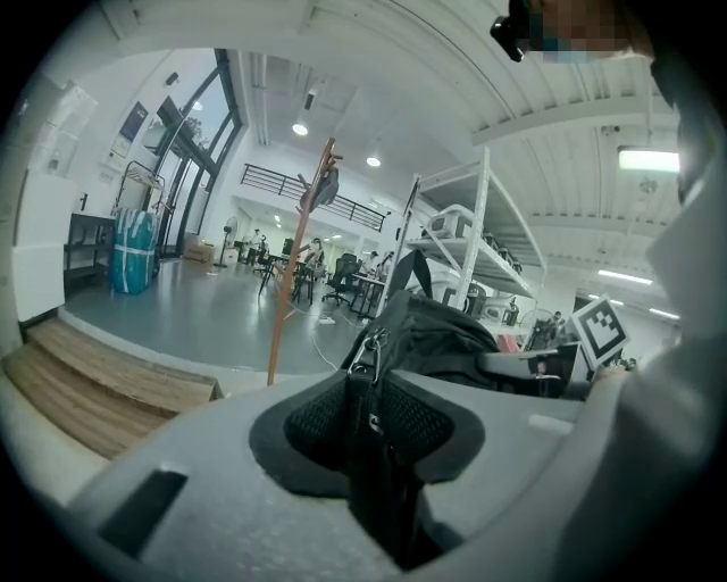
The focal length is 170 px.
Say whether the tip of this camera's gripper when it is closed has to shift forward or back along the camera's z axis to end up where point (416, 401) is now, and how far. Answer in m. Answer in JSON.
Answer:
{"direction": "back", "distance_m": 0.037}

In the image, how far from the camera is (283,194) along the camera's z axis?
5.31m

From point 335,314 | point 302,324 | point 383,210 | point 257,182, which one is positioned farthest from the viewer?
point 383,210

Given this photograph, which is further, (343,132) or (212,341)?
(343,132)

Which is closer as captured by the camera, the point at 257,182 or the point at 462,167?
the point at 462,167

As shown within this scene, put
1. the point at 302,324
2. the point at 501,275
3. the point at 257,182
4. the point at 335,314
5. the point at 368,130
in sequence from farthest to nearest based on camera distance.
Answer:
the point at 257,182 → the point at 368,130 → the point at 335,314 → the point at 302,324 → the point at 501,275

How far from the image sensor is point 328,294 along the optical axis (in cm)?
381.5

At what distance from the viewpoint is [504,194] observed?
0.80 metres

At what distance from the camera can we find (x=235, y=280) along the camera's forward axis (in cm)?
321.2

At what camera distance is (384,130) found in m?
3.71

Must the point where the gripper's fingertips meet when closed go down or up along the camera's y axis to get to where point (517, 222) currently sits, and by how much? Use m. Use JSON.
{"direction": "up", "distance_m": 0.551}

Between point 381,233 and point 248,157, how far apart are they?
18.830 feet

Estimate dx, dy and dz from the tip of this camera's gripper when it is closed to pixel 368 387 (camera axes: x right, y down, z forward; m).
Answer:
(-0.005, 0.007, -0.013)

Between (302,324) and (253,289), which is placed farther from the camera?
(253,289)

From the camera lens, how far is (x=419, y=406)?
7.1 centimetres

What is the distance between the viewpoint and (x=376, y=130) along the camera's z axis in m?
3.78

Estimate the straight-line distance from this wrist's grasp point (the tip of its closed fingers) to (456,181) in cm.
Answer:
122.2

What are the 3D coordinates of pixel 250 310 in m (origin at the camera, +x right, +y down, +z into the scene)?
(-1.529, 0.308, 2.050)

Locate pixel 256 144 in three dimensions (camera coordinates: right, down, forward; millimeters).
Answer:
(-3843, -5083, 4430)

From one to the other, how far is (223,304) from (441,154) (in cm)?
606.5

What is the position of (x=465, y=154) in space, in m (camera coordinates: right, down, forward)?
(1.087, -1.450, 1.420)

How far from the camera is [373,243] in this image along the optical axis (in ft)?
22.75

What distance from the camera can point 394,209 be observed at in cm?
681.8

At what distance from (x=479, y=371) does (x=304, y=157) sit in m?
7.38

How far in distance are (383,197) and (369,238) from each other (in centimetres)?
184.6

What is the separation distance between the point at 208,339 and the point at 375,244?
21.223 ft

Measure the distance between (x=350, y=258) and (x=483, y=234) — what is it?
280.5 cm
